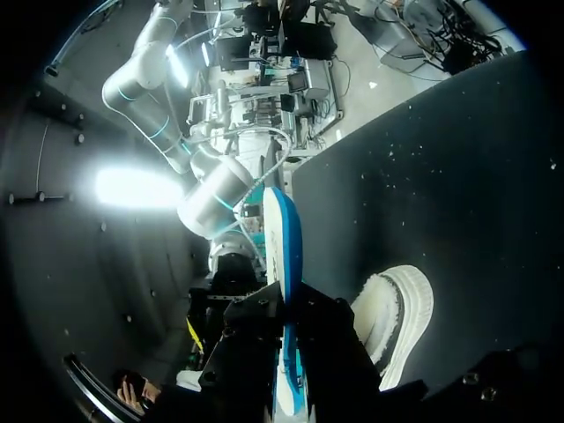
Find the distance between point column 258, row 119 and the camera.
3369 mm
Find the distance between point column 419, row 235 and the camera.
149 mm
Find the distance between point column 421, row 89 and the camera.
569 mm
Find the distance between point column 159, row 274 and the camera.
3079 mm
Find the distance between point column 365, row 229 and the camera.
251 mm
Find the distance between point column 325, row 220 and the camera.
409 mm
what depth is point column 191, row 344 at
2866 mm
